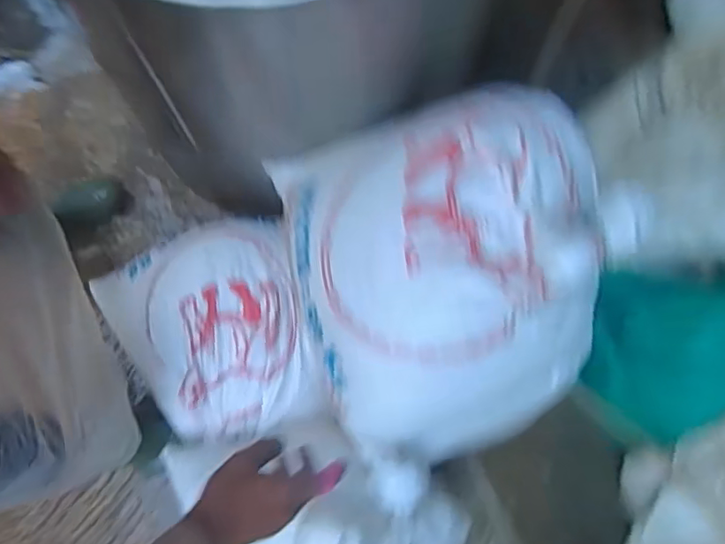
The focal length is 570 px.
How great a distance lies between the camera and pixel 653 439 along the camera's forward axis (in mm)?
1095

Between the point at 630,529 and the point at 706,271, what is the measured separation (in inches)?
19.79

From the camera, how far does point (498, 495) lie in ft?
3.927

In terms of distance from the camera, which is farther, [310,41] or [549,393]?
[310,41]

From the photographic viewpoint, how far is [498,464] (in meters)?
1.194

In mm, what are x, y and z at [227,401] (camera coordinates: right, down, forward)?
(-251, 240, 1038)

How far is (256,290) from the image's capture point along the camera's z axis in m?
1.035

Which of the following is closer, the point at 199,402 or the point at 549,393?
the point at 549,393

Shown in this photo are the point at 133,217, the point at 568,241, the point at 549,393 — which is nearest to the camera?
the point at 568,241

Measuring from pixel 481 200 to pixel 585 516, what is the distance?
29.53 inches

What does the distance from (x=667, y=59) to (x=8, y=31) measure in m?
1.515

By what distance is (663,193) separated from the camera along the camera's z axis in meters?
1.167

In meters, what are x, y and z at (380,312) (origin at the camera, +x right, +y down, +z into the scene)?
(0.022, 0.054, 0.764)

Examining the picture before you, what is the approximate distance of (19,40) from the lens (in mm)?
1364

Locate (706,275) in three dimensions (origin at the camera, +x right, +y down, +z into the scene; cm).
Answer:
(62.5, 0.6, 109.1)

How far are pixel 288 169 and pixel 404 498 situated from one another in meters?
0.553

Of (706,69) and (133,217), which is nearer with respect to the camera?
(706,69)

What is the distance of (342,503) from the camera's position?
2.848 ft

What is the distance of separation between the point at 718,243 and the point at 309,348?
773 mm

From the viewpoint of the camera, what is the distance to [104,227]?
1264 mm

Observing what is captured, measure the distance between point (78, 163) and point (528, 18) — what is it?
104.0cm

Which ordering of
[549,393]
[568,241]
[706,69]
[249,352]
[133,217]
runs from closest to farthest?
[568,241]
[549,393]
[249,352]
[706,69]
[133,217]

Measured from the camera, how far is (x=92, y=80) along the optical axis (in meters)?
1.323
